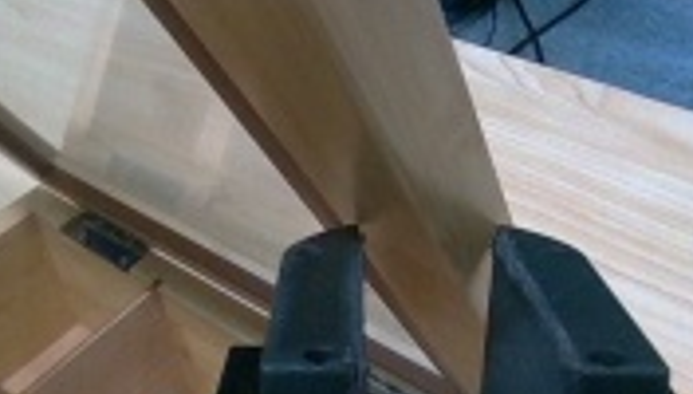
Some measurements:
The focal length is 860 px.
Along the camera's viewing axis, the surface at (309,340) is 7.8 cm out.
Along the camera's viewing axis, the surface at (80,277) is 33.0 cm out.
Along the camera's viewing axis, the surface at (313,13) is 8.1 cm out.
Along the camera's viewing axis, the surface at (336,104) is 9.2 cm out.
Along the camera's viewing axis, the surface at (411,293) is 16.0 cm out.
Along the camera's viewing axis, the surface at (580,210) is 42.0 cm out.
